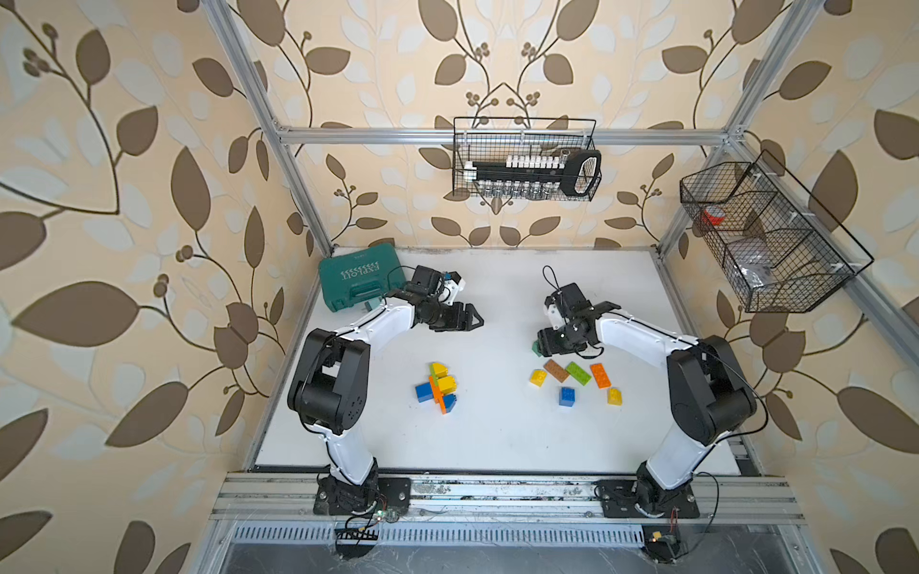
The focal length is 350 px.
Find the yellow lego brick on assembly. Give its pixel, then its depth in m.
(447, 384), 0.896 m
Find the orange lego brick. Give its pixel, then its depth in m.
(439, 396), 0.874 m
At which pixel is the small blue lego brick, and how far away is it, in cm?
(424, 392), 88.7 cm
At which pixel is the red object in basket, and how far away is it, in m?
(711, 214), 0.888 m
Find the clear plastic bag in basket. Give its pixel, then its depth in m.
(756, 261), 0.753 m
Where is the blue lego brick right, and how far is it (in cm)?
(566, 395), 86.8 cm
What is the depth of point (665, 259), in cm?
127.1
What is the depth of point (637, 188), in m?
1.08
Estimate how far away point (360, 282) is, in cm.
108.4
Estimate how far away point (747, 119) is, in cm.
88.2
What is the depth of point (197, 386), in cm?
69.6
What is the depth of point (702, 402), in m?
0.48
